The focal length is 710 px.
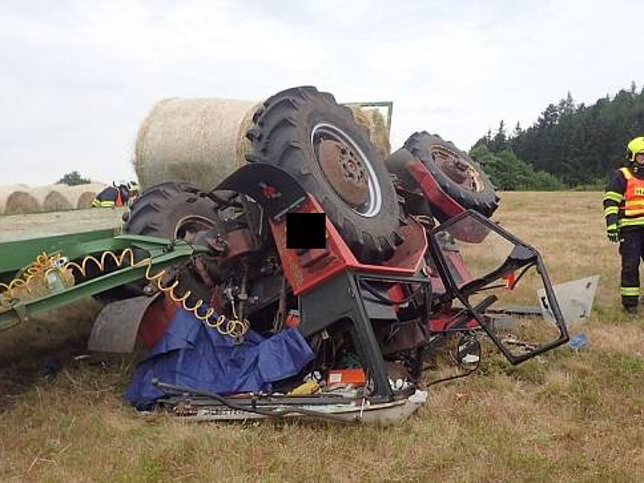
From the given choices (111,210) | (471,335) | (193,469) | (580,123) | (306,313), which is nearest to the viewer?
(193,469)

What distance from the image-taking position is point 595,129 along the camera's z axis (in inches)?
2166

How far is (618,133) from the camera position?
177 feet

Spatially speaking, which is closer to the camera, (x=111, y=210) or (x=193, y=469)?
(x=193, y=469)

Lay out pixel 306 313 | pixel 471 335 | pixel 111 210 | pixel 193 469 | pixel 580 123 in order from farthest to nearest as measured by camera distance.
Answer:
pixel 580 123 → pixel 111 210 → pixel 471 335 → pixel 306 313 → pixel 193 469

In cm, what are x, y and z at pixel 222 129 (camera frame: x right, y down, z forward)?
(-93, -105, 671)

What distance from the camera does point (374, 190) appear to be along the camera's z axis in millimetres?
4819

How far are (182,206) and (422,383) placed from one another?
2.04m

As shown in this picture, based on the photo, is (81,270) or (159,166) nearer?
(81,270)

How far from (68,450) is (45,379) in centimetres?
139

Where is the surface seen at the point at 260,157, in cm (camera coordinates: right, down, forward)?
(-36, -49, 419)

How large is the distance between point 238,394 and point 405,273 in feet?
3.85

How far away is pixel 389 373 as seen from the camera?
13.2 feet

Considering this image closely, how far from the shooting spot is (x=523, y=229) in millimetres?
15918

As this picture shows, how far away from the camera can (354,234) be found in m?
4.09

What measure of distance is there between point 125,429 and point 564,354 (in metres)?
3.07

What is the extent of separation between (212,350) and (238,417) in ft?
1.72

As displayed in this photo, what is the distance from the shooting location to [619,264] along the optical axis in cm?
975

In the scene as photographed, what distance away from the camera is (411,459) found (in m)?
3.26

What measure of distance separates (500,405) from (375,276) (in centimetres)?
101

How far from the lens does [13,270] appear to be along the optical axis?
3543 millimetres

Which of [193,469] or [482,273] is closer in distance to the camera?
[193,469]

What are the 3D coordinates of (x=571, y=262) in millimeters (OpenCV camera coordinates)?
(3509, 299, 9902)
